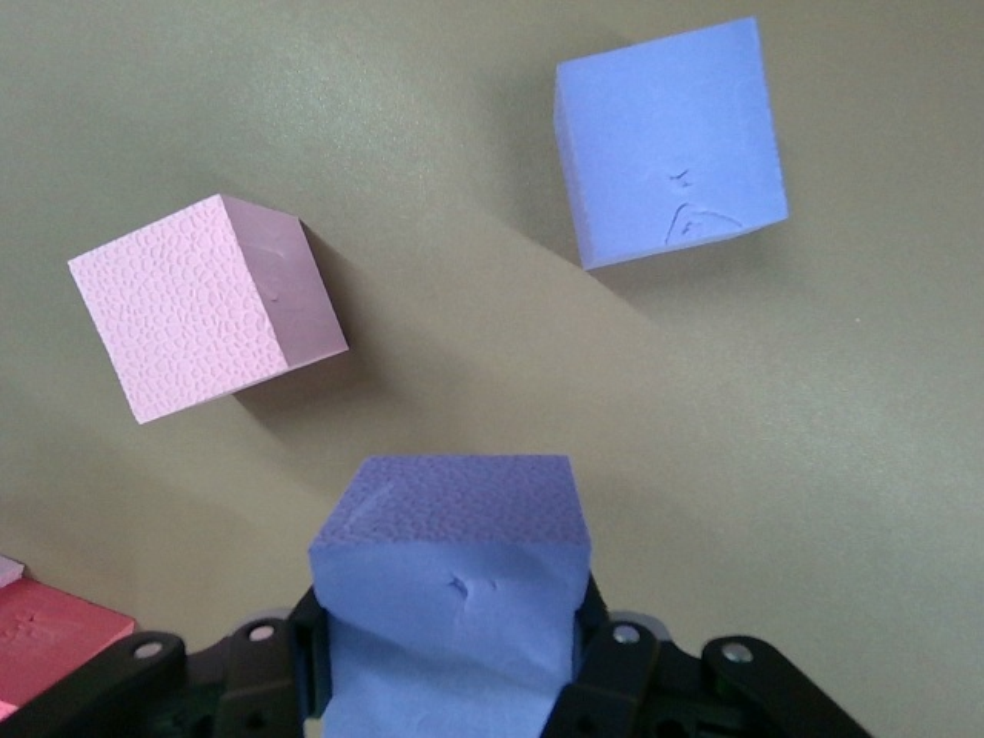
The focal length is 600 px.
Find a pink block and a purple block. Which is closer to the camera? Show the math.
Pink block: at (208, 306), depth ≈ 19.6 cm
Purple block: at (448, 591), depth ≈ 12.7 cm
Compare the depths: 12.7 < 19.6
Closer: purple block
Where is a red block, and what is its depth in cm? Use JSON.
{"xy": [48, 646], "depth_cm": 25.6}
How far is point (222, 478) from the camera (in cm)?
27.1
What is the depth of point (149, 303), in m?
0.20
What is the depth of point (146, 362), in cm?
20.1
